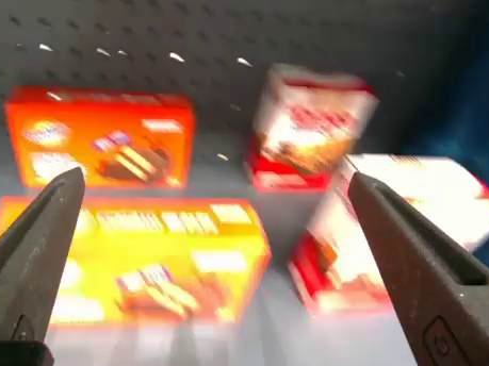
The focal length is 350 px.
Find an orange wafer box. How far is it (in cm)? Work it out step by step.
Location: (118, 133)
Edge pixels: (10, 136), (192, 137)
Size in pixels = √((192 − 10)² + (137 − 136)²) = 182 px
Real size ≈ 19.4 cm
Distance from the camera = focal length × real size / size in pixels = 350 × 19.4 / 182 = 37.3 cm
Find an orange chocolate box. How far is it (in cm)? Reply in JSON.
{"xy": [166, 264], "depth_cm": 25.3}
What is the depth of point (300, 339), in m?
0.309
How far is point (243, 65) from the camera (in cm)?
40.4
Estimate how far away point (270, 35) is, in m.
0.383
